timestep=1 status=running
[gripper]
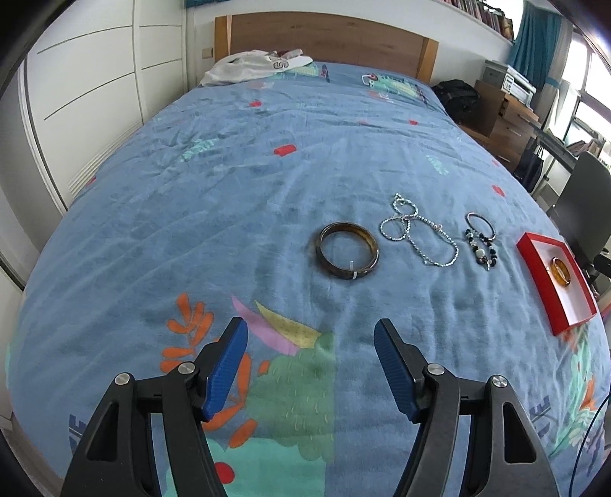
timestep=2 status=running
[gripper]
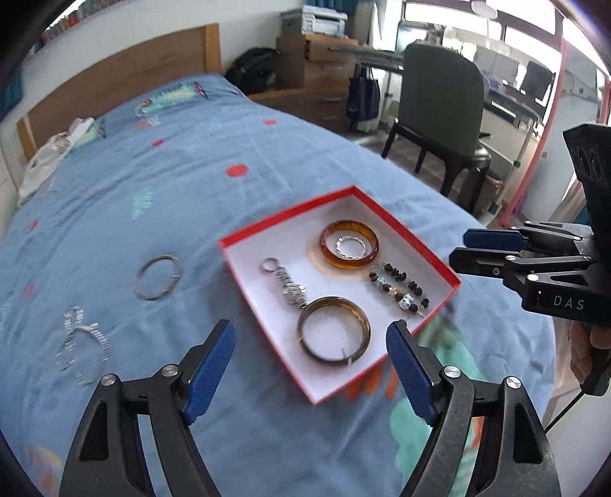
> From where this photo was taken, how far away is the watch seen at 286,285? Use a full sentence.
The camera is separated from the watch seen at 286,285 by 26.7 cm.
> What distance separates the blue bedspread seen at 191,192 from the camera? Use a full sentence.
Seen from the camera, the blue bedspread seen at 191,192 lies at a depth of 38.0 cm.
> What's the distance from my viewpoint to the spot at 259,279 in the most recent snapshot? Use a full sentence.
The spot at 259,279 in the most recent snapshot appears at a camera distance of 27.4 cm.
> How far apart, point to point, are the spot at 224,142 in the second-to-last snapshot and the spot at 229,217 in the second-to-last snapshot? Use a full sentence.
The Euclidean distance from the spot at 224,142 in the second-to-last snapshot to the spot at 229,217 in the second-to-last snapshot measures 25.1 cm.
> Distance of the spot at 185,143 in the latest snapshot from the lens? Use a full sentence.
The spot at 185,143 in the latest snapshot sits 51.4 cm from the camera.
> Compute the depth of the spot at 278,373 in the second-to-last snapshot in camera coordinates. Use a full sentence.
The camera depth at the spot at 278,373 in the second-to-last snapshot is 18.9 cm.
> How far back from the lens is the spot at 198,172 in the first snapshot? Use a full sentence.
The picture puts the spot at 198,172 in the first snapshot at a depth of 35.2 cm.
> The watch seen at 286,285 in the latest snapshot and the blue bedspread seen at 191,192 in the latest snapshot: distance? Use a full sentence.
Between the watch seen at 286,285 in the latest snapshot and the blue bedspread seen at 191,192 in the latest snapshot, the distance is 27.2 cm.
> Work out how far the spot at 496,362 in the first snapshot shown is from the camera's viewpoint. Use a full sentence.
The depth of the spot at 496,362 in the first snapshot shown is 19.4 cm.
